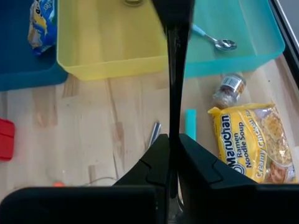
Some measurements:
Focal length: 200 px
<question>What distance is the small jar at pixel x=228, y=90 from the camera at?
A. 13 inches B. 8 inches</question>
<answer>A.</answer>
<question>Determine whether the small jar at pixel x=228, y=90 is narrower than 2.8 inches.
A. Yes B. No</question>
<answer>A.</answer>
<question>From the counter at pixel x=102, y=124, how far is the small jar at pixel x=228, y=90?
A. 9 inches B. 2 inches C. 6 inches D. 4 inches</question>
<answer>A.</answer>
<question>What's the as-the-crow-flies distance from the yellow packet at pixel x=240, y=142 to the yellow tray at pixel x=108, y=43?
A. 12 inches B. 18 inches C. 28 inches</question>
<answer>A.</answer>
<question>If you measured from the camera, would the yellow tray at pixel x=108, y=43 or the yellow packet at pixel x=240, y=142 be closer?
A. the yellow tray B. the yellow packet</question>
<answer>B.</answer>
